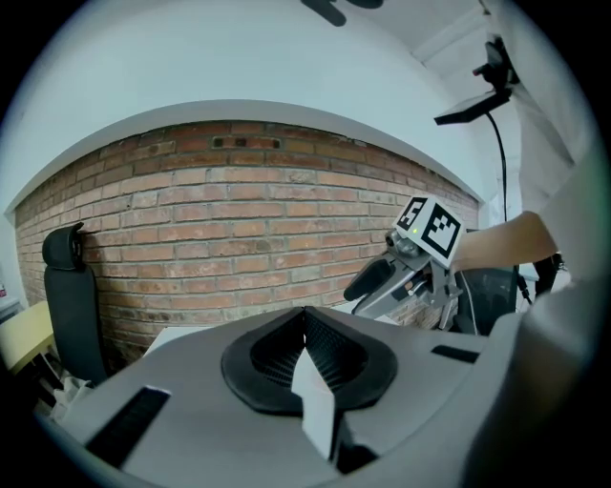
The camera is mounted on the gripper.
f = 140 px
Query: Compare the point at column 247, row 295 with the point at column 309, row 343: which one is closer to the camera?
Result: point at column 309, row 343
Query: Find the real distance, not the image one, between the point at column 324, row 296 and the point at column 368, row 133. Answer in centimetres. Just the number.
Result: 65.8
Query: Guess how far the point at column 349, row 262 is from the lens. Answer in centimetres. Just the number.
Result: 57.6
